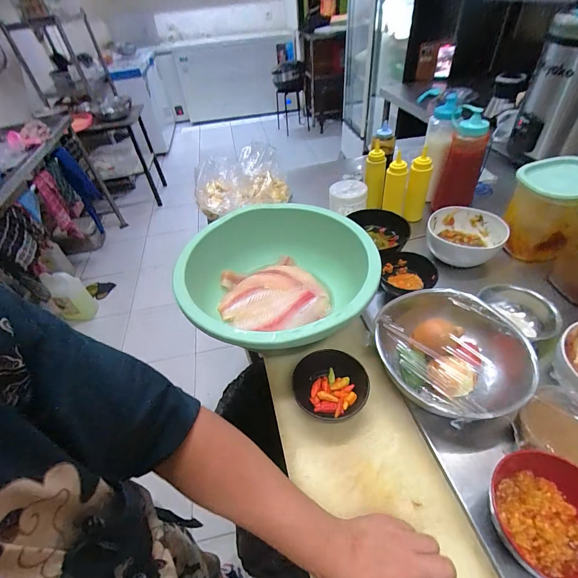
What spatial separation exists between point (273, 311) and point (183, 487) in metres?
0.311

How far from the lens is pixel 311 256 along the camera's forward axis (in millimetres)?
707

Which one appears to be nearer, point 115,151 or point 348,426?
point 348,426

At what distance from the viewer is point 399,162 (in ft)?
2.334

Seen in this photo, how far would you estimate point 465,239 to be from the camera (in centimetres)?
70.9

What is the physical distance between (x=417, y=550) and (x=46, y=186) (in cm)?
203.3

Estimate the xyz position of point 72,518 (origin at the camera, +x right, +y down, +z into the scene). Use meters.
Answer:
(-0.147, 0.156, 0.217)

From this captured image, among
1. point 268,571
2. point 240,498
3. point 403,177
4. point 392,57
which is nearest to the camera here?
point 240,498

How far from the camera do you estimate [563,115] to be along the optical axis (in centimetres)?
83.1

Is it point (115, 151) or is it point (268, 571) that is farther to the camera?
point (115, 151)

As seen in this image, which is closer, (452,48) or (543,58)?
(543,58)

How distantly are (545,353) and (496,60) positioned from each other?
5.332ft

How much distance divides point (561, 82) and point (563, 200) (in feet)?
1.577

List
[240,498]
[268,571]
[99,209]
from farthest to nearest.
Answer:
[99,209] > [268,571] > [240,498]

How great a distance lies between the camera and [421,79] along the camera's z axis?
66.37 inches

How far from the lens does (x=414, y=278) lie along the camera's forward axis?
2.114 feet

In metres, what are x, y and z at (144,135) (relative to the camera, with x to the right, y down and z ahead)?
(-1.126, -1.198, 2.490)

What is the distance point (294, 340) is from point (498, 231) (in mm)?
526

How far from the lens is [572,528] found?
34.2 cm

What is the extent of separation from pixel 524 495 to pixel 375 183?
2.114 feet

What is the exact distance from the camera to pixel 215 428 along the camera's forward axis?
35.6cm

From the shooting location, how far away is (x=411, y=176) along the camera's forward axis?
727 millimetres

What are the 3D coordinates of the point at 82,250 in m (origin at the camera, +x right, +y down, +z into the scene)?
(-1.497, -0.279, 2.317)
